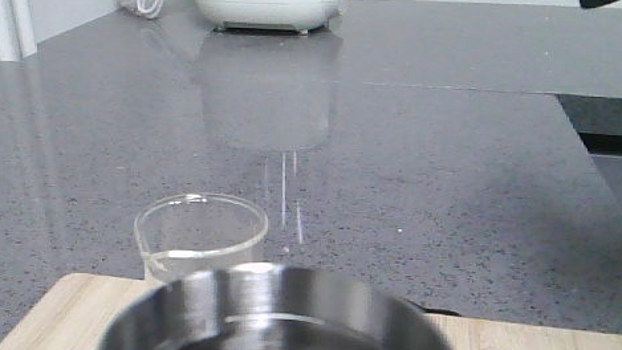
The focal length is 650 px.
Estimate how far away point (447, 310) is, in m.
0.303
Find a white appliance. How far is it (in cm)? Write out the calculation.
Pixel: (269, 1)
Edges: (196, 3), (344, 3)
Size in the image = 344 - 196 = 148 px
Physical size ~ 21.1 cm
Depth = focal length * physical size / size in the image = 650 * 21.1 / 148 = 92.7 cm
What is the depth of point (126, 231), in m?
0.407
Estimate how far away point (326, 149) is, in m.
0.539
